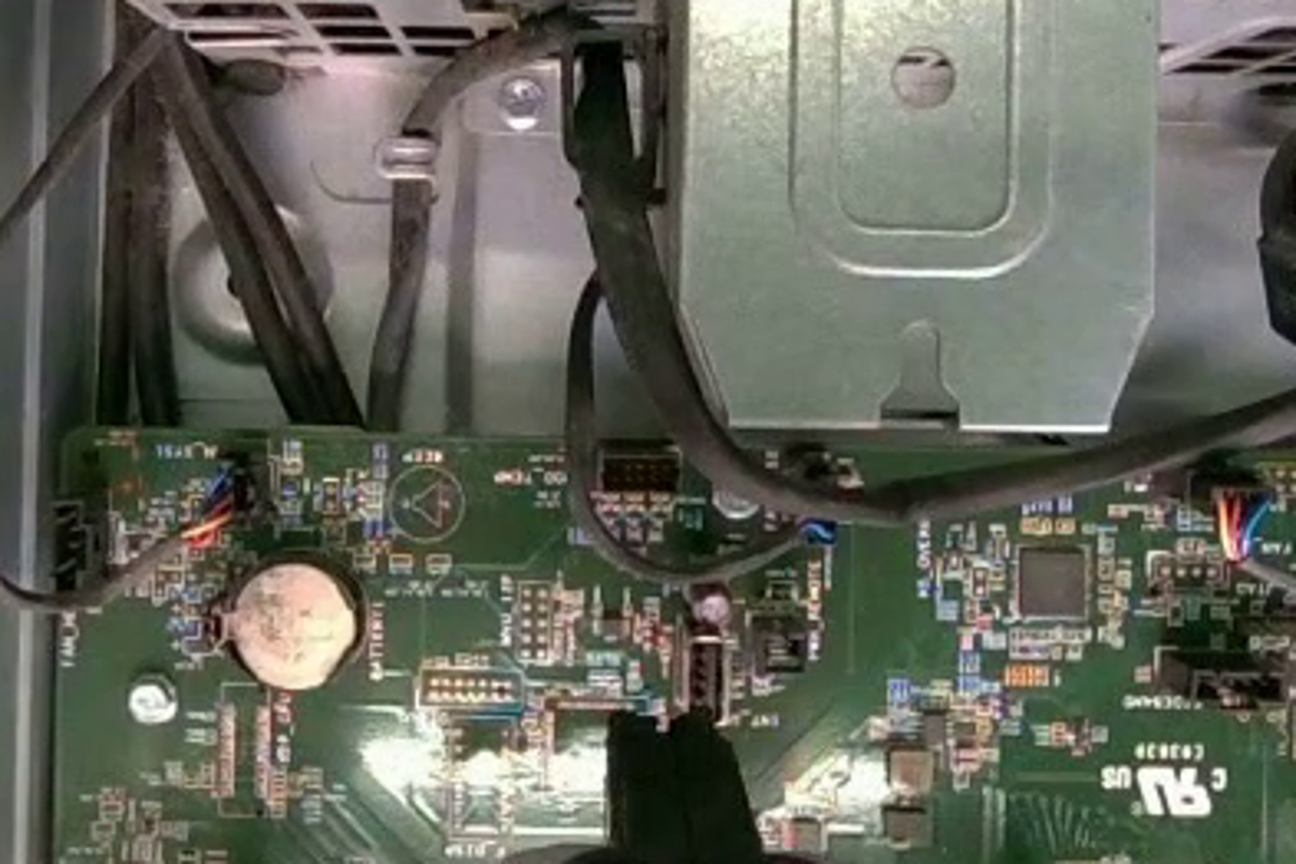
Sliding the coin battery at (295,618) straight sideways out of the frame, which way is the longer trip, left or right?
right
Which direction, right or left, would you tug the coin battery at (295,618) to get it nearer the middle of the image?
right
